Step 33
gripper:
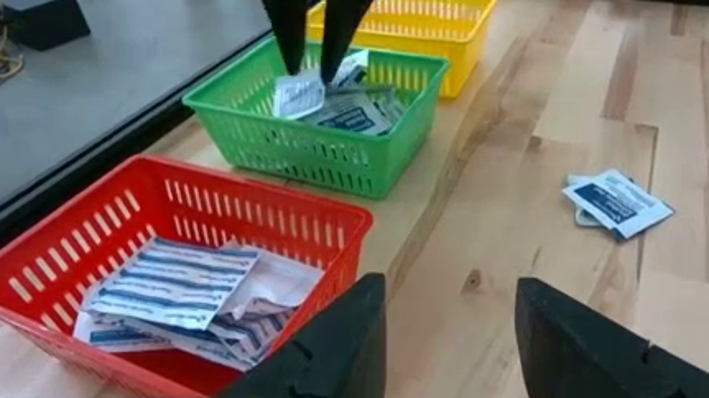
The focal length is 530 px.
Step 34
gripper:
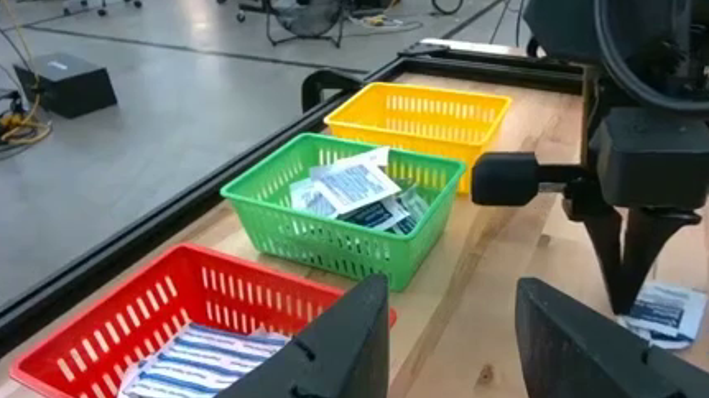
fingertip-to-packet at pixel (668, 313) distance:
29 centimeters
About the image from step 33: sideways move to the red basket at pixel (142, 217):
left: 16 centimeters
